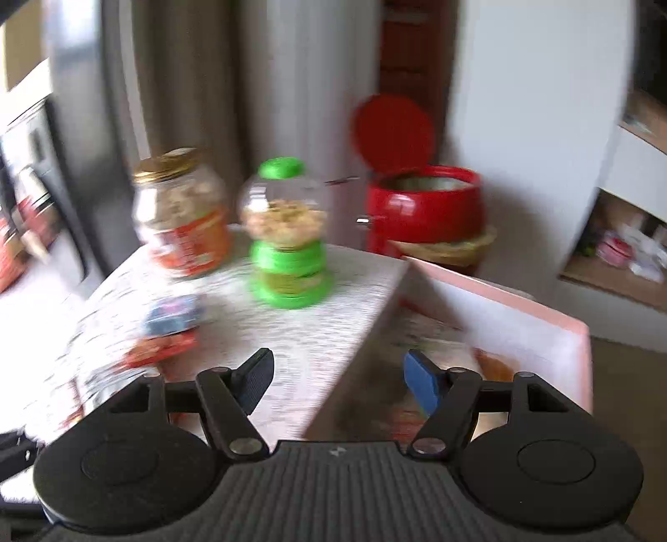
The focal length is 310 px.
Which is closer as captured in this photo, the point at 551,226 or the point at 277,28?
the point at 277,28

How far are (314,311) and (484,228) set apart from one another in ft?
1.241

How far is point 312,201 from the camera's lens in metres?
0.263

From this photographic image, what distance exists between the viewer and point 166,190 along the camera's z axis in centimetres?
29.7

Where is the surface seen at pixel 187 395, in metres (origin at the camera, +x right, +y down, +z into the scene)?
(-0.045, 0.034, 0.081)

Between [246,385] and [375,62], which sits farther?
[375,62]

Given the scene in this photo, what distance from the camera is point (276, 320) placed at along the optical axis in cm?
31.1

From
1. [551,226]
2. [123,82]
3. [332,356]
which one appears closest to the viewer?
[332,356]

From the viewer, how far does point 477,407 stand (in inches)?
3.09

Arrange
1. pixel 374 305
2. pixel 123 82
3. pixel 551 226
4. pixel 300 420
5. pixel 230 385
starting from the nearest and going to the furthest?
pixel 230 385 → pixel 300 420 → pixel 374 305 → pixel 123 82 → pixel 551 226

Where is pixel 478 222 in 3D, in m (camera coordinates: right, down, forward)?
(0.251, -0.104, 0.505)

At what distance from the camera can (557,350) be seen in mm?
249

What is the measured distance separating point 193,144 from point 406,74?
712 mm

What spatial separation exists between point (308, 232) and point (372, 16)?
1.922 feet

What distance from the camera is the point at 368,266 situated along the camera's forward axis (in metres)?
0.374

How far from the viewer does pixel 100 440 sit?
4.6cm

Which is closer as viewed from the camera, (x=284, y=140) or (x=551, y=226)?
(x=284, y=140)

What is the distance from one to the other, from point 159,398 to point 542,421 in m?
0.097

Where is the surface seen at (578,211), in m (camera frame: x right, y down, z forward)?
(0.682, -0.196, 0.664)

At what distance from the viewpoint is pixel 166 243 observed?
0.315 metres

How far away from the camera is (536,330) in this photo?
0.834 ft

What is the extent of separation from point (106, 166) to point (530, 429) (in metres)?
0.781

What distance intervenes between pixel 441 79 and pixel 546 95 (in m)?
0.382
